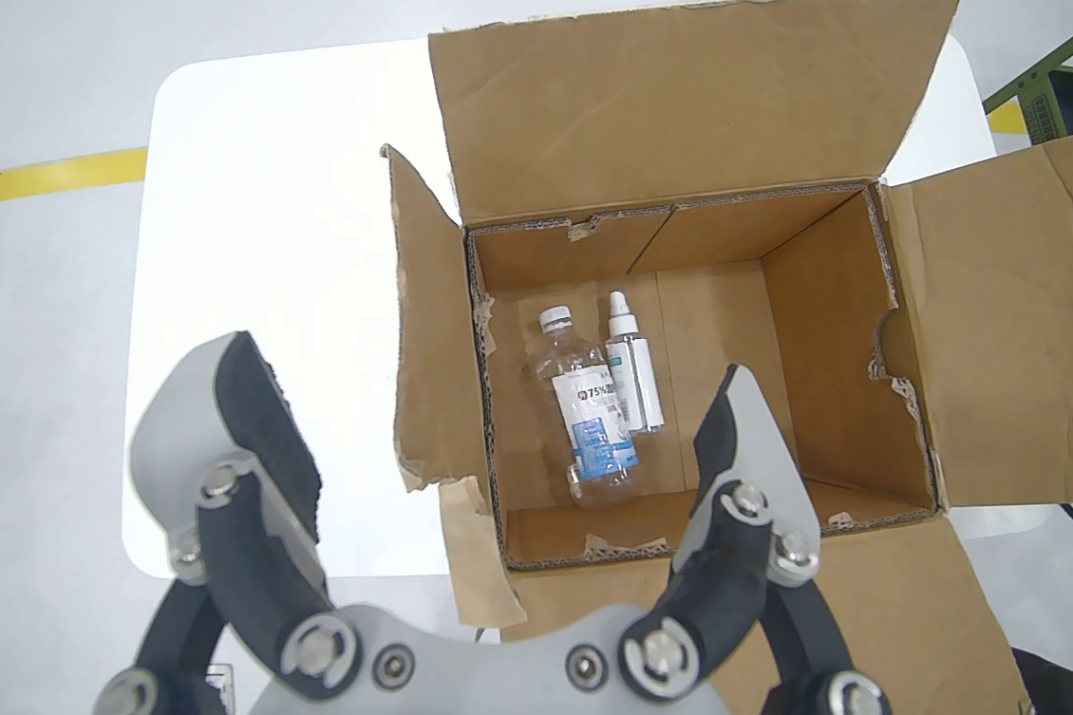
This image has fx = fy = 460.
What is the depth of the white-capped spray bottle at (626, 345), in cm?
44.1
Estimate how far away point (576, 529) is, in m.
0.348
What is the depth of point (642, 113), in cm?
26.6
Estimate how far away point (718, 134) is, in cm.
28.0
